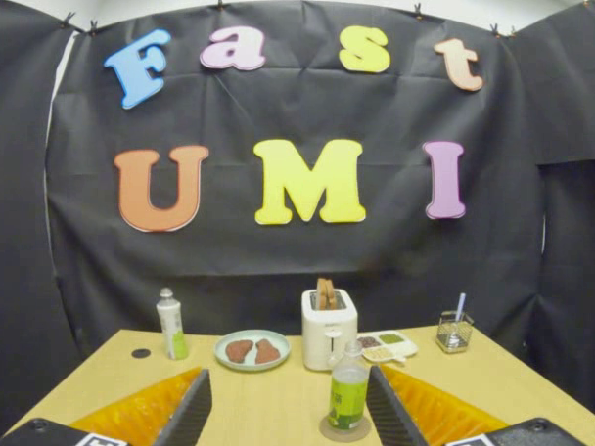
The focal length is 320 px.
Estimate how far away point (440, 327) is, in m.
0.79
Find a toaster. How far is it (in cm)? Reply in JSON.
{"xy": [329, 329], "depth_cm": 65.8}
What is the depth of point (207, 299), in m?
0.95
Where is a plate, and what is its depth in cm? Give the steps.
Location: (252, 350)
Edge pixels: (213, 351), (290, 351)
Span in pixels = 290 − 213 = 77 px
Physical span ≈ 19.5 cm
Depth = focal length × physical span / span in pixels = 320 × 19.5 / 77 = 81.0 cm
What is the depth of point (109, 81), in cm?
80.8
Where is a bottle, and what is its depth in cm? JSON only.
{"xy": [348, 391], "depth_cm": 44.3}
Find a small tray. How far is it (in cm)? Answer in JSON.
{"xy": [388, 344], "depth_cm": 76.4}
